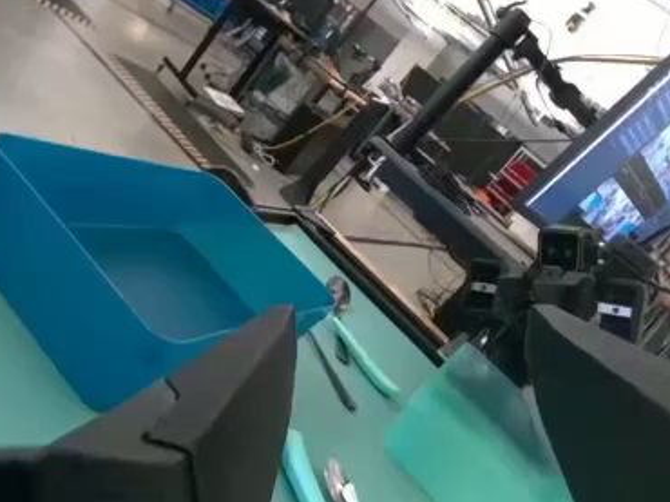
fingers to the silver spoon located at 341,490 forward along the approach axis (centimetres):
23
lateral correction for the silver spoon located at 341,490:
left
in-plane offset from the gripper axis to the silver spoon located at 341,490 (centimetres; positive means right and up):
[-2, -26]
